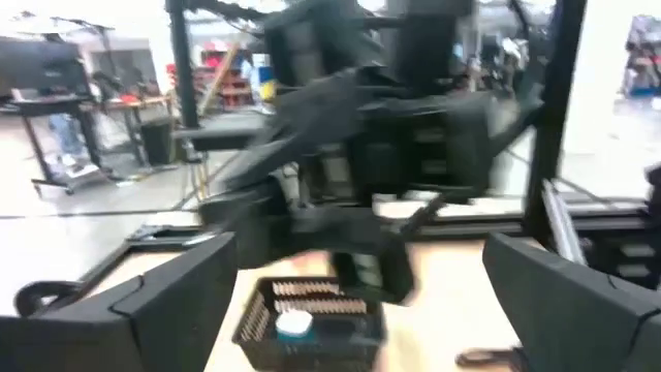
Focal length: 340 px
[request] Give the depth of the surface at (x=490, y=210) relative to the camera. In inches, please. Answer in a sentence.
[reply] The distance from the camera to the surface at (x=490, y=210) is 25.2 in.
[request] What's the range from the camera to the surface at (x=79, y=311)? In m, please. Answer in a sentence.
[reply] From the lens, the surface at (x=79, y=311) is about 0.058 m away.
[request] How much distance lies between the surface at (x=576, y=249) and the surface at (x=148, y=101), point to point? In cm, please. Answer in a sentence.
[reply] The distance of the surface at (x=576, y=249) from the surface at (x=148, y=101) is about 412.5 cm.
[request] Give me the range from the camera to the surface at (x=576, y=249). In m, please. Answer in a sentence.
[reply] In camera coordinates, the surface at (x=576, y=249) has a depth of 0.499 m.
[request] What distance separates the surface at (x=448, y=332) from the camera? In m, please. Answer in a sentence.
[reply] From the lens, the surface at (x=448, y=332) is about 0.394 m away.
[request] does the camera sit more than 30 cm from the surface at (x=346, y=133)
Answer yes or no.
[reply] no
